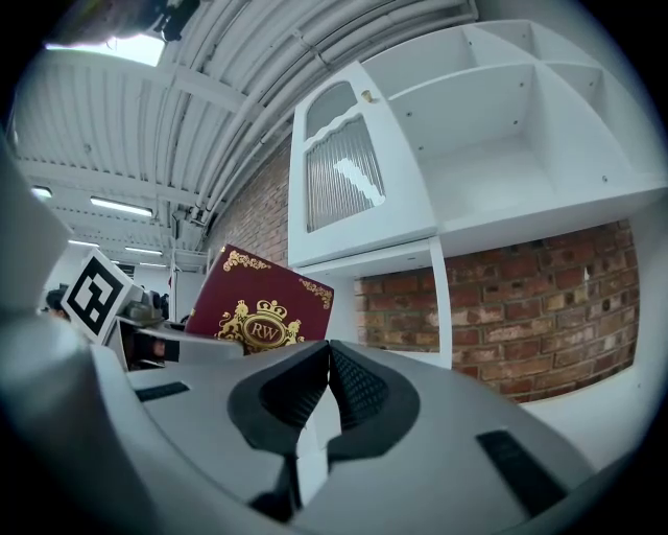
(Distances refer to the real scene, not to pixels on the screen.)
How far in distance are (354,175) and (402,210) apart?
0.408 ft

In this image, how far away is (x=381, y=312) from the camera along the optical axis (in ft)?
1.726

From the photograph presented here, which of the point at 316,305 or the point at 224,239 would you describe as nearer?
the point at 316,305

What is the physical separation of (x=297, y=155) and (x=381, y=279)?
0.474 m

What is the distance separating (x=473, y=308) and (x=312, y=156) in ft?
1.977

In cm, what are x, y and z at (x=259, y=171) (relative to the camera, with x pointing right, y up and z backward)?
(-75.8, 96.1, -141.1)

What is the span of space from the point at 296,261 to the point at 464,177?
0.507 metres

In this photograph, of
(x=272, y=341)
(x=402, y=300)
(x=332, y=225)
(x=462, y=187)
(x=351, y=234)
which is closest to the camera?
(x=272, y=341)

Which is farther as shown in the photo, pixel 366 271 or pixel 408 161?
pixel 366 271

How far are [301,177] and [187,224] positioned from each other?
3.577 m

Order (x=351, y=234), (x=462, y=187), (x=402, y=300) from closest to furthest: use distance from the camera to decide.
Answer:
(x=351, y=234) < (x=462, y=187) < (x=402, y=300)

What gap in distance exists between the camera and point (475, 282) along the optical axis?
0.355 metres

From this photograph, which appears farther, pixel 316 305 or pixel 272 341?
pixel 316 305

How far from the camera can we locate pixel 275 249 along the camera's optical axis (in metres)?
1.002

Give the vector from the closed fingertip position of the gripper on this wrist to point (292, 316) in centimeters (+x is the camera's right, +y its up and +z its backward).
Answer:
(-4.0, -0.7, -7.2)

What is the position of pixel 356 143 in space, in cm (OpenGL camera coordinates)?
(4.8, 24.4, -27.1)

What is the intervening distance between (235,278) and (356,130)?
359 millimetres

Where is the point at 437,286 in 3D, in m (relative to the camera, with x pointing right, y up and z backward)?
(0.136, -0.028, -0.181)

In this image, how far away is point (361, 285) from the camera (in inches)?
23.09

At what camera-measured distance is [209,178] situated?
1402 millimetres

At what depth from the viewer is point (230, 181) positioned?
5.021 ft

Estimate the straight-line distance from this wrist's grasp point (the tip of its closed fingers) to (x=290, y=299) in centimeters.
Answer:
8.8

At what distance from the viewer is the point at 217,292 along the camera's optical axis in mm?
150

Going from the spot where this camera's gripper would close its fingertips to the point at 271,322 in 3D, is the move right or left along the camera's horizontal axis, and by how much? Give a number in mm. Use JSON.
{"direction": "left", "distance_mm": 62}

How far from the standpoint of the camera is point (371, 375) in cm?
6.3

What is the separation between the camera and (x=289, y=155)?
105.4 cm

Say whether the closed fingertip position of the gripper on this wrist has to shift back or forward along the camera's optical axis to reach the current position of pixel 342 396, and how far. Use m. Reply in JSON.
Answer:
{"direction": "back", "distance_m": 0.026}
